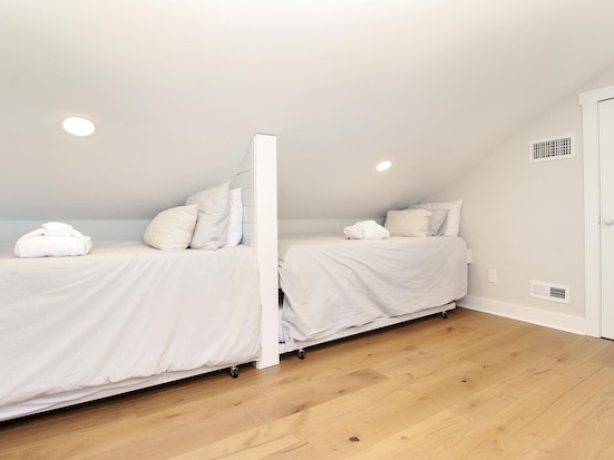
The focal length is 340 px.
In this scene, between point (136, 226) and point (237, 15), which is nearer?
point (237, 15)

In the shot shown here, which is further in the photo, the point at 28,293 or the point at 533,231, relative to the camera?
the point at 533,231

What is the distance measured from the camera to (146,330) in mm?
1764

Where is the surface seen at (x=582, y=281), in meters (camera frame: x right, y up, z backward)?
(2.15, -0.40, -2.60)

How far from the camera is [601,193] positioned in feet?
8.14

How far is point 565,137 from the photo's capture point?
2.67 metres

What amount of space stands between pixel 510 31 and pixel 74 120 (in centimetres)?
245

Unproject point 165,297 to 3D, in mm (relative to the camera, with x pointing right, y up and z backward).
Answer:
(-734, -354, -1813)

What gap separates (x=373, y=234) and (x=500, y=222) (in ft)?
4.28

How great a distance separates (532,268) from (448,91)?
5.68 ft

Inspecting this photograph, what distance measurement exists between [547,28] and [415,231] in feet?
5.76

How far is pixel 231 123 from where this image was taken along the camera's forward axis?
2078 millimetres

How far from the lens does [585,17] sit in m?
1.95

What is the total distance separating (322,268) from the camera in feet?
7.63

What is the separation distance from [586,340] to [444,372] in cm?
133

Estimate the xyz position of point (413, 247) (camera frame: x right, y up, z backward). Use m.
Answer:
(0.90, -0.15, -2.84)

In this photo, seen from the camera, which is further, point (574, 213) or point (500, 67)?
point (574, 213)

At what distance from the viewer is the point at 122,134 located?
1.96m

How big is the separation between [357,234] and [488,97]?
1410 mm

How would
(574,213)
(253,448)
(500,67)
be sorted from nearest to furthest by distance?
(253,448) < (500,67) < (574,213)

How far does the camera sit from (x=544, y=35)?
2.02 m

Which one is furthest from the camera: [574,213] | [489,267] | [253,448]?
[489,267]

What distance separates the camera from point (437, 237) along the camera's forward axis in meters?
3.09
